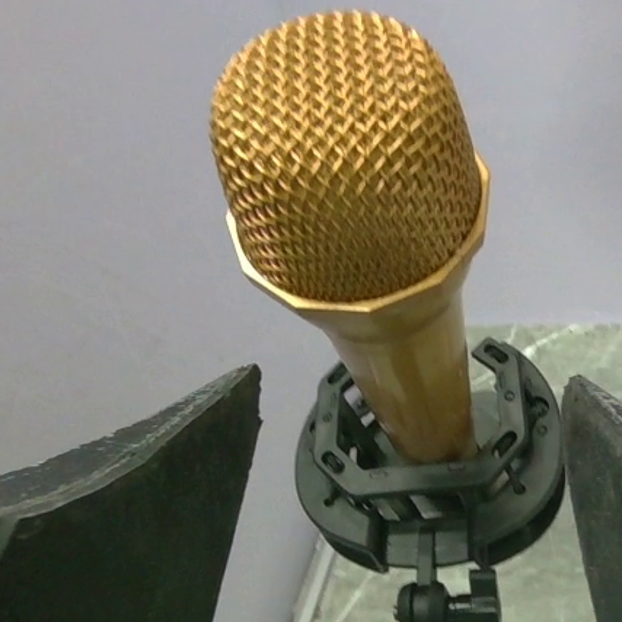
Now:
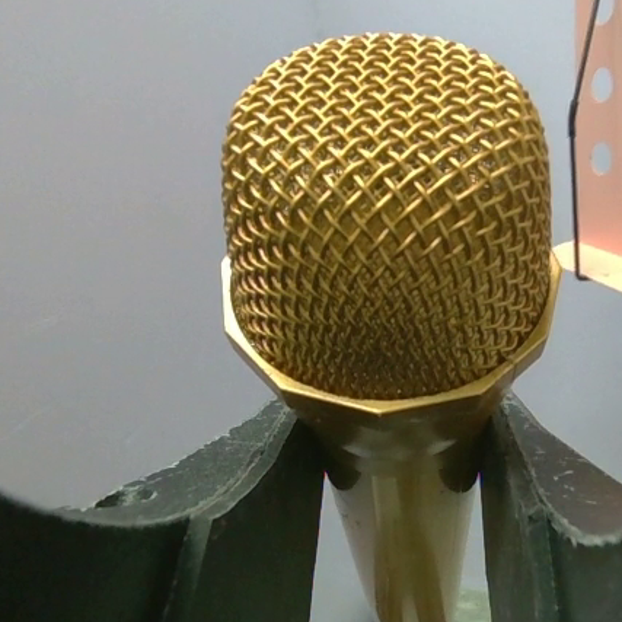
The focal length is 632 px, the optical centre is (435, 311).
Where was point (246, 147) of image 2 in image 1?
moved
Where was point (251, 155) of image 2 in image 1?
moved
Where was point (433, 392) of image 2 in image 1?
moved
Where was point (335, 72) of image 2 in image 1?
moved
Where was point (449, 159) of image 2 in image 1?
moved
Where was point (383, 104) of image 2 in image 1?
moved
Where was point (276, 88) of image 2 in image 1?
moved
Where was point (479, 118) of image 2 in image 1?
moved
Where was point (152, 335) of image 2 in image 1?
[21, 58]
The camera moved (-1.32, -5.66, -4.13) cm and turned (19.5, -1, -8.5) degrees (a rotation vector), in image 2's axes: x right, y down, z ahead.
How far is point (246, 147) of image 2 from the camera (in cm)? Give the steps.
In image 1: it moved, so can't triangulate
Estimated depth ≈ 8.1 cm
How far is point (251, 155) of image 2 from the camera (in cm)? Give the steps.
In image 1: it moved, so can't triangulate
Estimated depth ≈ 8.1 cm
